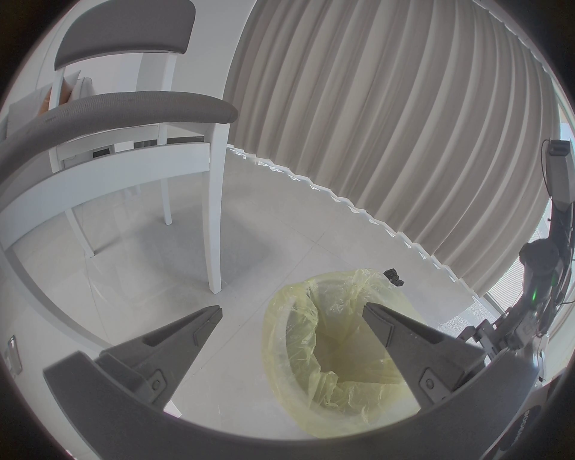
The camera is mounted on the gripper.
<question>Pixel x=343, y=186 closer than pixel x=187, y=190?</question>
<answer>nope</answer>
<question>Need depth of pixel x=154, y=272 from the camera. Use m. Number only.</question>
<answer>0.372</answer>
<question>Tell me the distance from the viewpoint to pixel x=253, y=200. Use m. Number only.</question>
<answer>0.869</answer>
<question>Of pixel x=246, y=174 and pixel x=392, y=194, which sits deeper in the scene?</question>
<answer>pixel x=246, y=174</answer>
<question>Tell me how far into the scene pixel x=170, y=138 sits, measured from the camera. Use m. Number only.</question>
<answer>1.240</answer>
<question>Measure pixel x=187, y=190 to pixel x=253, y=200, straight line. Use m. Number only.</question>
<answer>0.383</answer>
<question>Based on this photo, what's the distance between pixel x=392, y=194 and pixel x=170, y=138 in m? Number only.</question>
<answer>2.157</answer>
